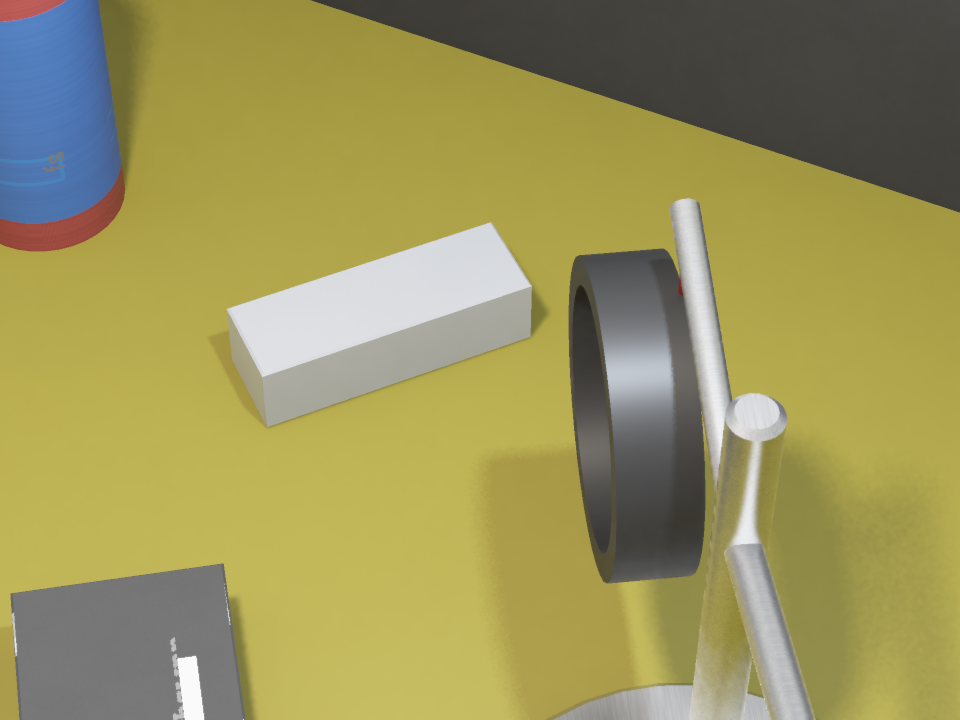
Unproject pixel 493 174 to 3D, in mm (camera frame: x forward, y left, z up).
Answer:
(971, -5, 70)

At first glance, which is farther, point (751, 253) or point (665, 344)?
point (751, 253)

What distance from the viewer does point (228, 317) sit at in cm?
89.1

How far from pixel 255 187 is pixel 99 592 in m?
0.210

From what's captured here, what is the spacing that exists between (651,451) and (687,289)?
0.046 meters

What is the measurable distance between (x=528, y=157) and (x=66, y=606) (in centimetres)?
27.1

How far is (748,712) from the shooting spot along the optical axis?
0.800 meters

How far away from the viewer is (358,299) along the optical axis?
891mm

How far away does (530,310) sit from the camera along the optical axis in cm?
90.6

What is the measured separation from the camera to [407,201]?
3.155ft

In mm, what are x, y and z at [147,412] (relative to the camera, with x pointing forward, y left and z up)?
(895, 115, -18)

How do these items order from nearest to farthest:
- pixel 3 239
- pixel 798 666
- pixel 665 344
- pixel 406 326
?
pixel 798 666 < pixel 665 344 < pixel 406 326 < pixel 3 239

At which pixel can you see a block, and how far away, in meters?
[379,323], 0.884 meters

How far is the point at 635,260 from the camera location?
2.340 ft

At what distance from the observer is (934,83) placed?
3.019ft

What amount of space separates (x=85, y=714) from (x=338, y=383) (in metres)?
0.162

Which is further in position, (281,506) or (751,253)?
(751,253)

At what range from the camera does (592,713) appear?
80.0 centimetres
